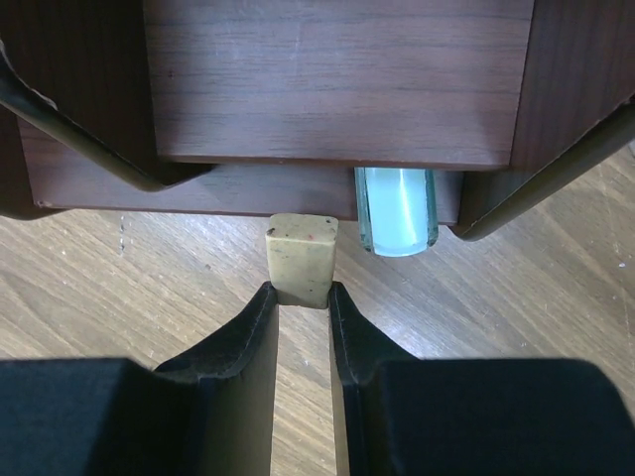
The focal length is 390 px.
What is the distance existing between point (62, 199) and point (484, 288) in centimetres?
19.5

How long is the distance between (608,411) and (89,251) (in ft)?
0.763

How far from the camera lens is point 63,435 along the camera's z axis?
0.030 meters

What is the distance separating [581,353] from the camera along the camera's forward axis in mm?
198

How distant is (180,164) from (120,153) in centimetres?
2.9

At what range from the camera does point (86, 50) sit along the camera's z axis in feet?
0.248

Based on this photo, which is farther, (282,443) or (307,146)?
(307,146)

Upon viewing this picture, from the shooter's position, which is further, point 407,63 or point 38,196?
point 38,196

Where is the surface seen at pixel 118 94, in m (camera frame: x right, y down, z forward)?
(-0.045, -0.032, 0.086)

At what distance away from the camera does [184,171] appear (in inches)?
4.80

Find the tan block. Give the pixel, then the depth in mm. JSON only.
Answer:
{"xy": [303, 260], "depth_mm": 124}

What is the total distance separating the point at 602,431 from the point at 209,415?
0.124 ft

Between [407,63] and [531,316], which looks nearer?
[407,63]

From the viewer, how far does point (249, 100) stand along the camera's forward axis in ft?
0.321

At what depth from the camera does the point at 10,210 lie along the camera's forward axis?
0.148 m

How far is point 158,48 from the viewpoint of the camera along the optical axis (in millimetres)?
95

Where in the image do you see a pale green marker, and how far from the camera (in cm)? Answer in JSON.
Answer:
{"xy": [397, 210], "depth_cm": 13.0}

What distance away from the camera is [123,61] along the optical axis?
0.087 m

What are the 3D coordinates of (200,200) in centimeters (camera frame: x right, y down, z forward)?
(-4.6, -1.5, 15.0)
